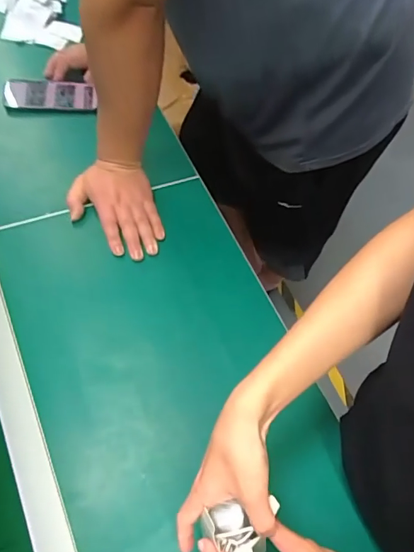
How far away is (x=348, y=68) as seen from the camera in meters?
0.615

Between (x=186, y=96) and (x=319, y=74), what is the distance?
31.27 inches

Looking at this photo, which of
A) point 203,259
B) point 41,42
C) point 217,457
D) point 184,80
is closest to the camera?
point 217,457

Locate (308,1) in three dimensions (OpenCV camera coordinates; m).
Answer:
(0.119, -0.310, 0.536)

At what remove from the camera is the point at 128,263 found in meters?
0.677

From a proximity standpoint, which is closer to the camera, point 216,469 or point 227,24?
point 216,469

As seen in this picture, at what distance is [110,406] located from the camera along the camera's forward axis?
554mm

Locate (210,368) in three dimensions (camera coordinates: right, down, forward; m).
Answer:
(0.006, 0.130, 0.588)

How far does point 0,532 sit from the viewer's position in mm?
638

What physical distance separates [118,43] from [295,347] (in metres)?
0.412

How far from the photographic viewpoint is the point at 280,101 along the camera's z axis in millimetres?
688

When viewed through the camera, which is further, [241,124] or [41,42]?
[41,42]

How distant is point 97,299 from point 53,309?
6.3 cm

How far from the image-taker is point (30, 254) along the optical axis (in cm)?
68.9

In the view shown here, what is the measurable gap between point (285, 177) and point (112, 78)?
34.6 cm

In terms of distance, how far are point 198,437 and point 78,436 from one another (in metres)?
0.147

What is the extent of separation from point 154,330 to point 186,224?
188 millimetres

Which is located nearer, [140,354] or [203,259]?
[140,354]

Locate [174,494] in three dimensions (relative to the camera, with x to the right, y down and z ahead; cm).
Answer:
(-3.8, 26.1, 49.3)

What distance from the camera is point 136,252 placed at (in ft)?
2.215

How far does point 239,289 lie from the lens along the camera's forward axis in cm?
65.7

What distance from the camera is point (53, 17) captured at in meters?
1.009

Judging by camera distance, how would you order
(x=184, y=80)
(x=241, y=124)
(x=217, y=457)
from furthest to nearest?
1. (x=184, y=80)
2. (x=241, y=124)
3. (x=217, y=457)
